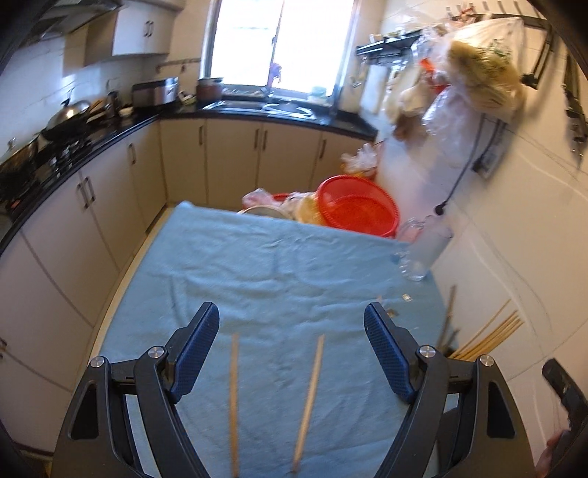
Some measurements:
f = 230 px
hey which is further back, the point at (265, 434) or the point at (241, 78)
It would be the point at (241, 78).

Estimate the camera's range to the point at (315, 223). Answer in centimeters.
81.2 centimeters or so.

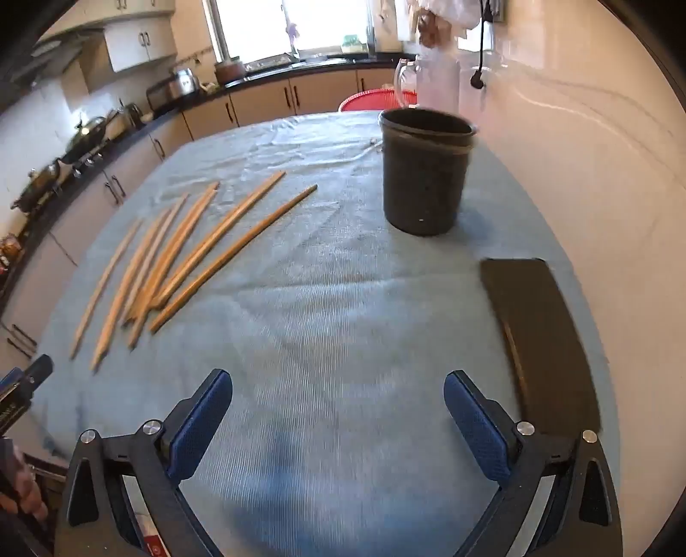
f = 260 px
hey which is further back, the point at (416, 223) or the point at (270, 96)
It would be the point at (270, 96).

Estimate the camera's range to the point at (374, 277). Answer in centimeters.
20.4 centimeters or so.

